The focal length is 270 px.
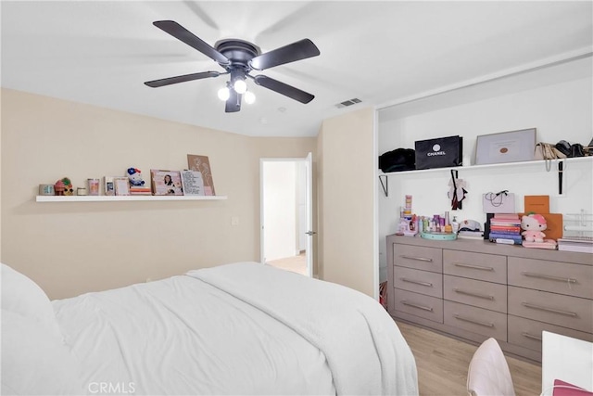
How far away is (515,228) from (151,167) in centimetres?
385

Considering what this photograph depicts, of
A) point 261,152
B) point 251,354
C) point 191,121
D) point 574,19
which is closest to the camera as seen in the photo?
point 251,354

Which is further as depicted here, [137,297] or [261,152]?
[261,152]

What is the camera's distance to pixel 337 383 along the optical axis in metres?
1.19

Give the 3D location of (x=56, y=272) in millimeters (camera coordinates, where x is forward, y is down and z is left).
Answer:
(2609, 713, 2303)

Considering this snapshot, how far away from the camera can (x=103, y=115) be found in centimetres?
289

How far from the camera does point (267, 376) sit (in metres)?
1.07

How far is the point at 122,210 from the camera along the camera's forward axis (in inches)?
119

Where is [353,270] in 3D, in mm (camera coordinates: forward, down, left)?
(3162, 842, -664)

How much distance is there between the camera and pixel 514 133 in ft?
8.38

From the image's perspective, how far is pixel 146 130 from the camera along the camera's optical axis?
126 inches

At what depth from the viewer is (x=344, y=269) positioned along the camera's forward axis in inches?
128

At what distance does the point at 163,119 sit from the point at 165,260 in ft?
5.63

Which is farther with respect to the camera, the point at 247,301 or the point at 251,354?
the point at 247,301

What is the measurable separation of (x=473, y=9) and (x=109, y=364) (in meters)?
2.42

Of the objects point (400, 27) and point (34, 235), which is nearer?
point (400, 27)

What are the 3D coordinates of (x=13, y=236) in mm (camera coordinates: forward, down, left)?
(2418, 338, 2522)

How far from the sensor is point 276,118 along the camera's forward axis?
3.29m

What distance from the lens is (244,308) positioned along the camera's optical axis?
1.57m

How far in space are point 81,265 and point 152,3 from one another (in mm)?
2584

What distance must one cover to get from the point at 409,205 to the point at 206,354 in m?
2.84

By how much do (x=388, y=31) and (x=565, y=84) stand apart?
6.54ft

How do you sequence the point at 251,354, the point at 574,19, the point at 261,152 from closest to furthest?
the point at 251,354, the point at 574,19, the point at 261,152
